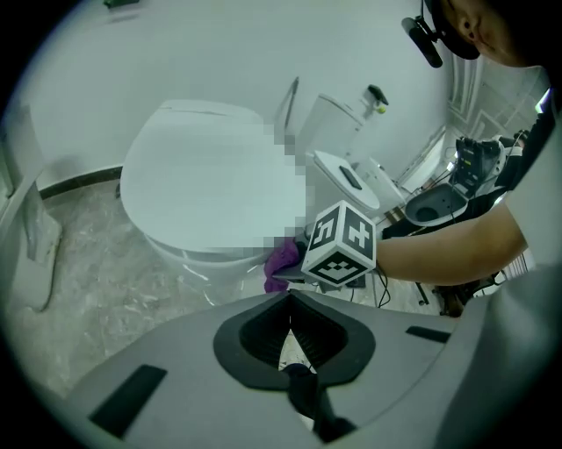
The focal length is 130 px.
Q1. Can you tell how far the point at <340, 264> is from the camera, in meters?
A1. Roughly 0.14 m.

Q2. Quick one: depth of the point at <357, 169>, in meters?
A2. Roughly 1.48 m.

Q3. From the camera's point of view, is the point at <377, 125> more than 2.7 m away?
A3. No.

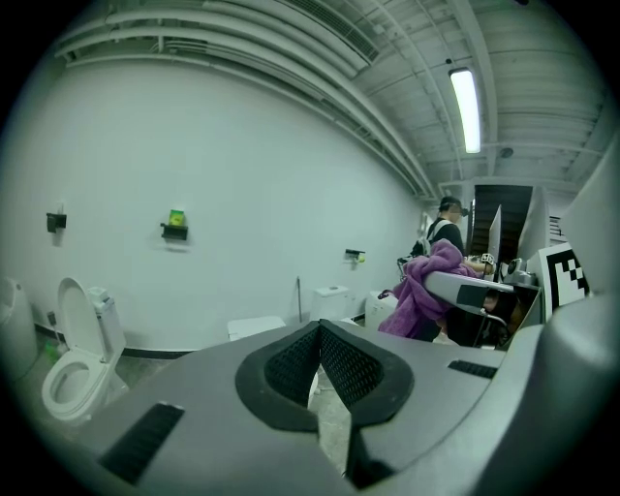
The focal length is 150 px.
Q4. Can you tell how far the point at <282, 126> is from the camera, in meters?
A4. Roughly 1.15 m.

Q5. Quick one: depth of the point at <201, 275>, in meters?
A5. Roughly 0.95 m.

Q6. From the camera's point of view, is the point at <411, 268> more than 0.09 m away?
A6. Yes.

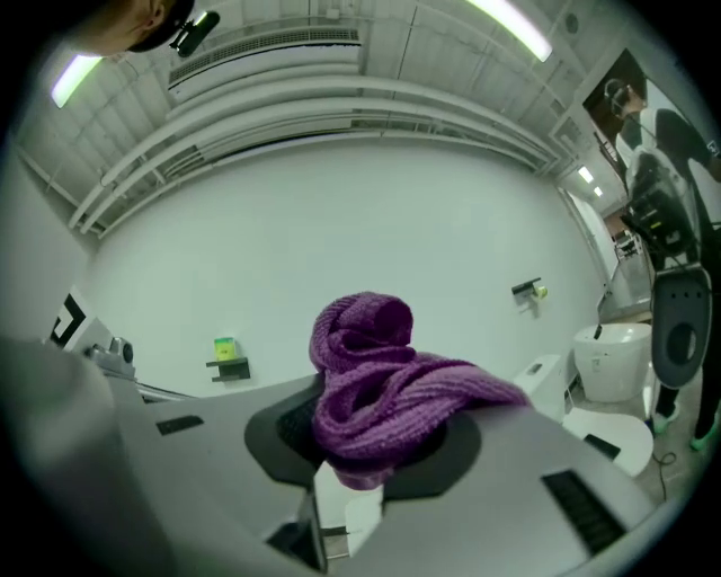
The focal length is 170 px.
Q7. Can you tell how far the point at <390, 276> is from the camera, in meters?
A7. Roughly 0.87 m.

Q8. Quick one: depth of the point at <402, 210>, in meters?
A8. Roughly 1.01 m.

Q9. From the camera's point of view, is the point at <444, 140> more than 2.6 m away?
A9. No.

